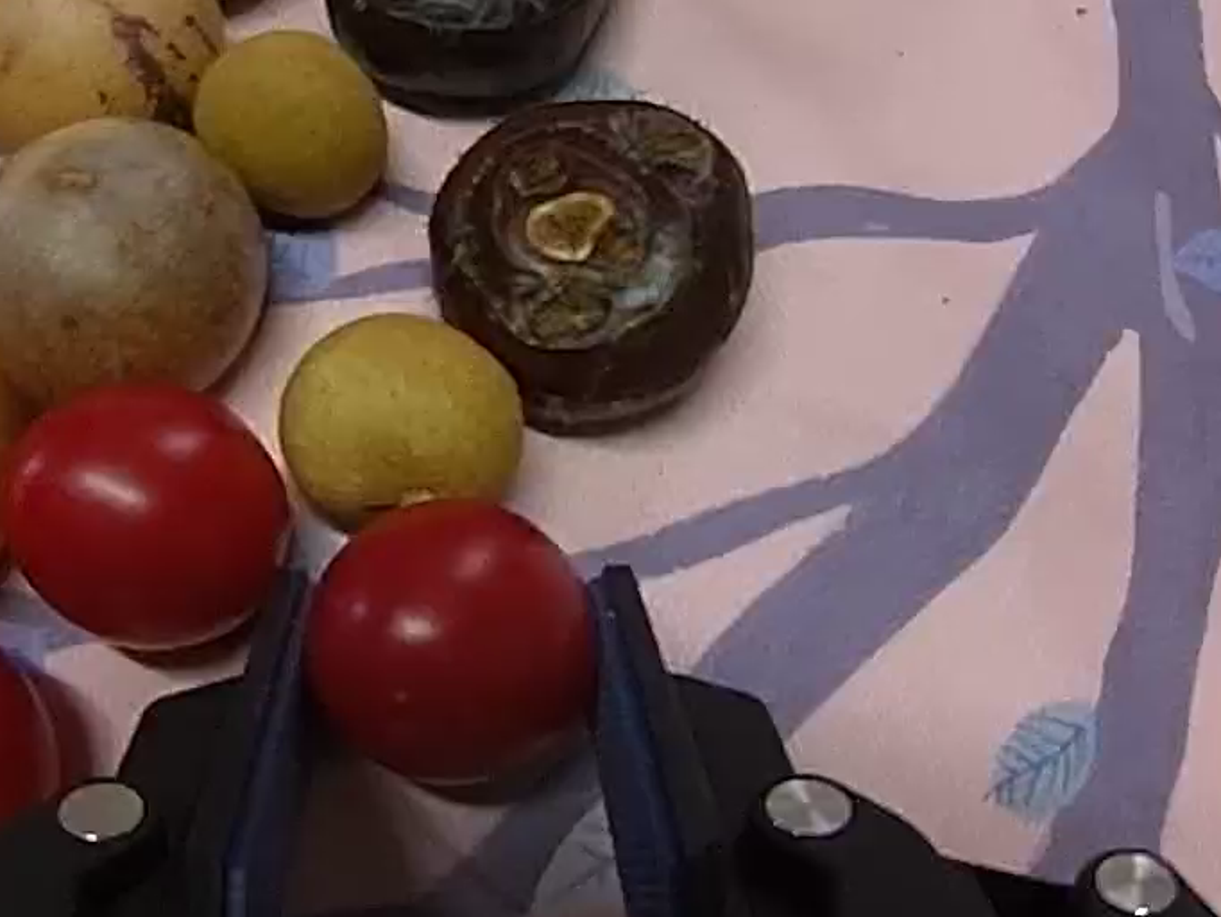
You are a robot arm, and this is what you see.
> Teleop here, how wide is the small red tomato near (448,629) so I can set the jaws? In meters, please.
0.029 m
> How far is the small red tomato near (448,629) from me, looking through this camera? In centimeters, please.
10.0 cm
